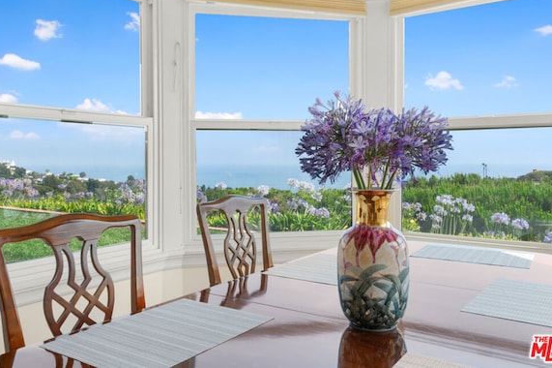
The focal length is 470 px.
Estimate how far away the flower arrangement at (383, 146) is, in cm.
105.6
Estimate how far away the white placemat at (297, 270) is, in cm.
170.9
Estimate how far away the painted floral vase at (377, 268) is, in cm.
109.2
